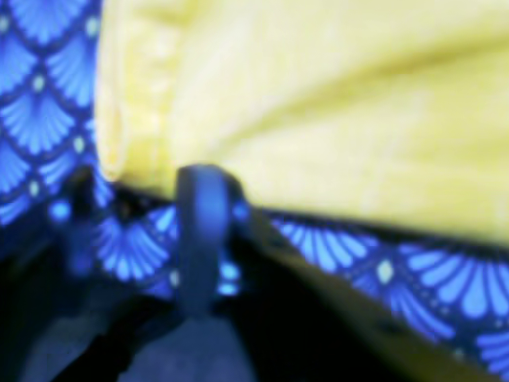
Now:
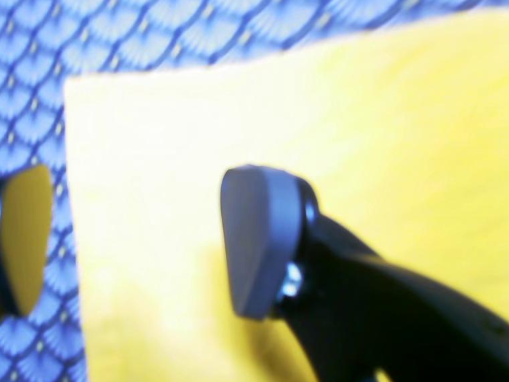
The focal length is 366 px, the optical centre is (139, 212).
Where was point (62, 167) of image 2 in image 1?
out of view
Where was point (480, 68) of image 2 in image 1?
out of view
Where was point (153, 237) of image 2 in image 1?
out of view
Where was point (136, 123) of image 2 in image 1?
out of view
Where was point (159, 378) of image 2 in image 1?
out of view
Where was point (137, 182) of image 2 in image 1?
out of view
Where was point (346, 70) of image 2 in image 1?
out of view
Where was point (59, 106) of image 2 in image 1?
out of view
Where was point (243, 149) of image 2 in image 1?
out of view
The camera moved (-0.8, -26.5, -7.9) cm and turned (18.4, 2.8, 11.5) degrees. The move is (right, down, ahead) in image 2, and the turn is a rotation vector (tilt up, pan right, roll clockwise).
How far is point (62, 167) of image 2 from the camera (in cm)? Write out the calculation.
In image 1: out of view, so can't triangulate
Estimated depth ≈ 23.2 cm
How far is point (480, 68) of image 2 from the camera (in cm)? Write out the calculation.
In image 1: out of view, so can't triangulate
Estimated depth ≈ 16.7 cm
